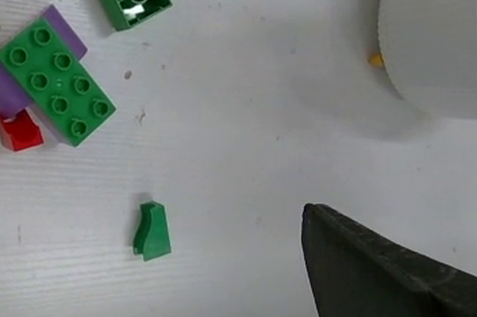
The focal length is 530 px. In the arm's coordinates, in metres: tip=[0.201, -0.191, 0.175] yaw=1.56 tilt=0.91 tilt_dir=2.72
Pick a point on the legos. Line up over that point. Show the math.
Legos: pixel (57, 80)
Where the gripper would land: (16, 165)
Error right in the image ≈ 0.016 m
Error up in the image ≈ 0.046 m
Image right, in the arm's axes = (cos(yaw), sin(yaw)) = (cos(1.56), sin(1.56)) = (0.011, 1.000)
Image up, in the arm's axes = (-sin(yaw), cos(yaw)) = (-1.000, 0.011)
Move = error right × image right + error up × image up = 0.016 × (0.011, 1.000) + 0.046 × (-1.000, 0.011) = (-0.046, 0.017) m
Target = tip + move = (0.201, -0.191) + (-0.046, 0.017) = (0.155, -0.174) m
Length of the move = √((-0.046)² + 0.017²) = 0.049 m
Already lined up (within 0.02 m)? 0.049 ≥ 0.02, so no
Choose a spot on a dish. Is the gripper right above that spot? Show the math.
Dish: pixel (442, 16)
Where the gripper would land: (16, 165)
Error right in the image ≈ 0.257 m
Error up in the image ≈ 0.091 m
Image right, in the arm's axes = (cos(yaw), sin(yaw)) = (cos(1.56), sin(1.56)) = (0.011, 1.000)
Image up, in the arm's axes = (-sin(yaw), cos(yaw)) = (-1.000, 0.011)
Move = error right × image right + error up × image up = 0.257 × (0.011, 1.000) + 0.091 × (-1.000, 0.011) = (-0.088, 0.258) m
Target = tip + move = (0.201, -0.191) + (-0.088, 0.258) = (0.113, 0.067) m
Length of the move = √((-0.088)² + 0.258²) = 0.273 m
Lined up (within 0.02 m)? 0.273 ≥ 0.02, so no
